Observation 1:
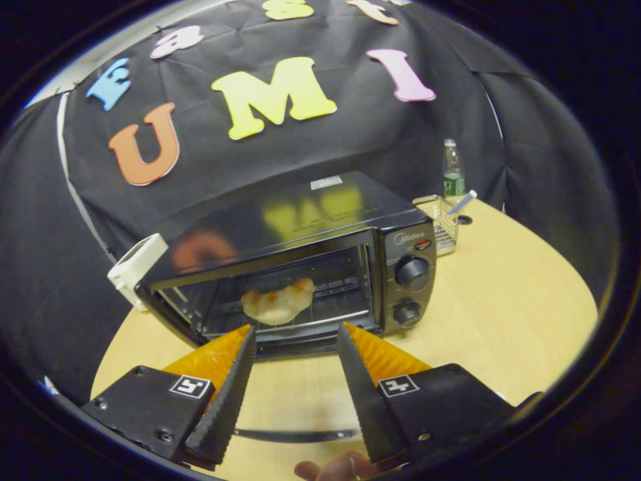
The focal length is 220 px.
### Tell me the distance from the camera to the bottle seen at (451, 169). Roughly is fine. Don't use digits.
forty-seven centimetres

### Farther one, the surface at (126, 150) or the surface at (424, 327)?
the surface at (126, 150)

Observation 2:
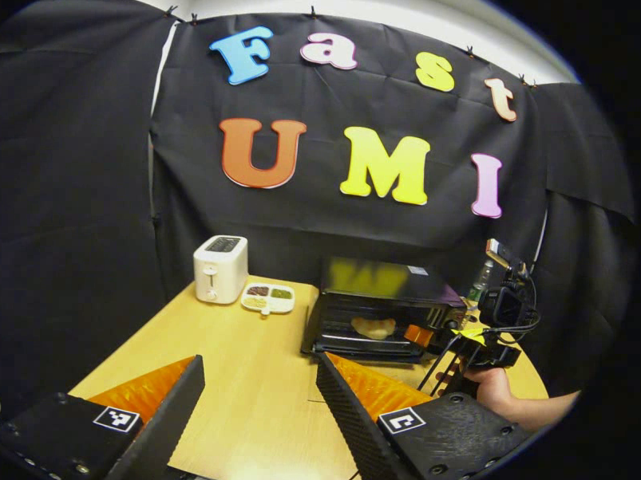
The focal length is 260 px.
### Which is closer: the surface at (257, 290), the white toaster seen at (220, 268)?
the white toaster seen at (220, 268)

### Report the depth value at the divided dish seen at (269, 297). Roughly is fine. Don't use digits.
seventy-four centimetres

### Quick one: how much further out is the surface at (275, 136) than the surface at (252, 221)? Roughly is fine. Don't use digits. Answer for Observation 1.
thirty-three centimetres

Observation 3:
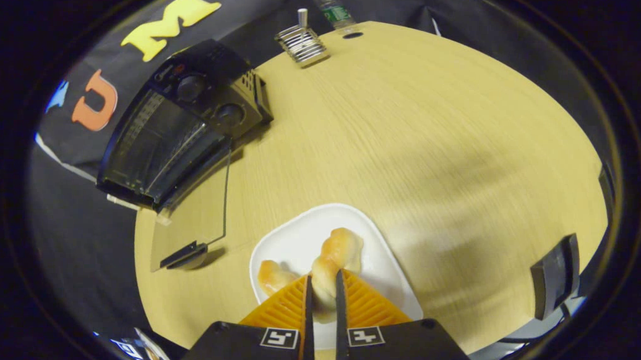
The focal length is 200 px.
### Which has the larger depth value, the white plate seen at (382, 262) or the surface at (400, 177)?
the surface at (400, 177)

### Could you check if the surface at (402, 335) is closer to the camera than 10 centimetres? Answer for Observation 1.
no

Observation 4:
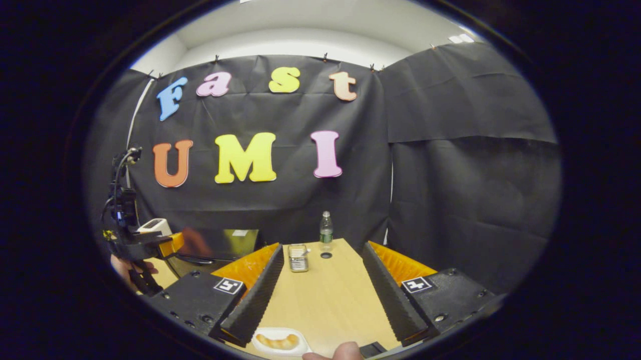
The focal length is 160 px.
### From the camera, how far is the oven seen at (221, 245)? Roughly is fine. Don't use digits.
forty centimetres

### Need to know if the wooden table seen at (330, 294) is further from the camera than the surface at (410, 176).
no

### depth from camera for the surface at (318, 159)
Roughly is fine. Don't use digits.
ninety-three centimetres

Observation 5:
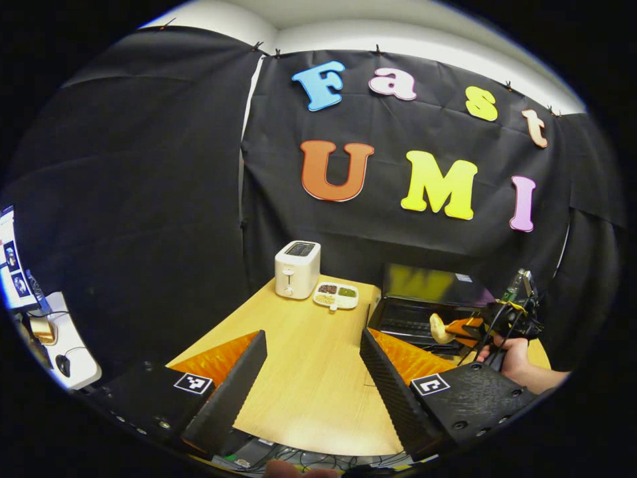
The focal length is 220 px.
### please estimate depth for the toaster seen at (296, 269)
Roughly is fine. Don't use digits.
sixty-five centimetres

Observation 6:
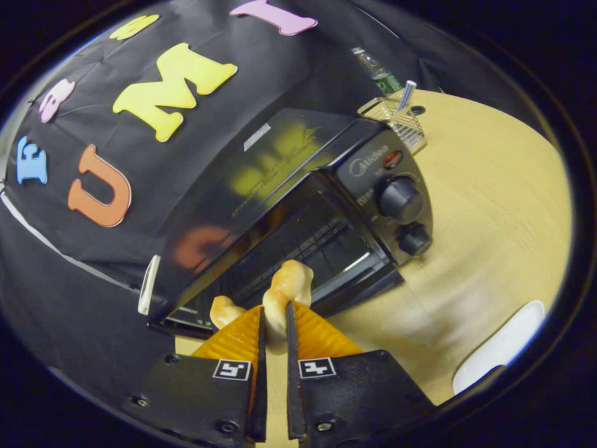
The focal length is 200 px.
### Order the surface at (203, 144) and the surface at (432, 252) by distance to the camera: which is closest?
the surface at (432, 252)

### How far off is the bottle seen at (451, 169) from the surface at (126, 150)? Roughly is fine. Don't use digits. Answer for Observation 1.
one hundred seven centimetres

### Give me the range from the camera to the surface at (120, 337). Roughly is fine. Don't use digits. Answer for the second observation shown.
sixty-eight centimetres

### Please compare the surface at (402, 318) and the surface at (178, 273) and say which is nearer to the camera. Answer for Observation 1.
the surface at (178, 273)

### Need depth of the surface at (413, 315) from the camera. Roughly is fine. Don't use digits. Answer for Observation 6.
eighteen centimetres

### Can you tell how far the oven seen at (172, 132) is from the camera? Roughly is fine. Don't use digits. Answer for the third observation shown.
twenty-four centimetres

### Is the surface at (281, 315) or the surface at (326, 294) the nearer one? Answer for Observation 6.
the surface at (281, 315)

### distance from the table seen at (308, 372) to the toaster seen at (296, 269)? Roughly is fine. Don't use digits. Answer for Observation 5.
thirty-five centimetres

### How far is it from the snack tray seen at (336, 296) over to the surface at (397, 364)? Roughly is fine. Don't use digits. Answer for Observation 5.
sixty-six centimetres

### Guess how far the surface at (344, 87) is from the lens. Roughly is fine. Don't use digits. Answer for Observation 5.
seventy-six centimetres

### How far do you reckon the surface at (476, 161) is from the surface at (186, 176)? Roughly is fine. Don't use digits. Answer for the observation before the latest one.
one hundred twenty-four centimetres

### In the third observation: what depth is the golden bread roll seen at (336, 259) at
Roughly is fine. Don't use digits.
thirteen centimetres

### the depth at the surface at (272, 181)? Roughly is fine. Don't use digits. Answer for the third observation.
twenty-three centimetres

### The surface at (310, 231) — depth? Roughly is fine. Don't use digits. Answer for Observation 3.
seventeen centimetres

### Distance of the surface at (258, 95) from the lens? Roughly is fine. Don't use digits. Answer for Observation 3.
twenty-nine centimetres

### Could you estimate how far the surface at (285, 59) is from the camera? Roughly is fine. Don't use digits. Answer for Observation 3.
forty-four centimetres

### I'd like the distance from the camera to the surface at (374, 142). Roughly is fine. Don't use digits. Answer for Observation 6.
twelve centimetres

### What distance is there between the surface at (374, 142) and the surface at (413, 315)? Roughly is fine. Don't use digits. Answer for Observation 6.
twenty-one centimetres

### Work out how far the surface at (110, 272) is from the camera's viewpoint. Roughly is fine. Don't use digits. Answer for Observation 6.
fifty-one centimetres

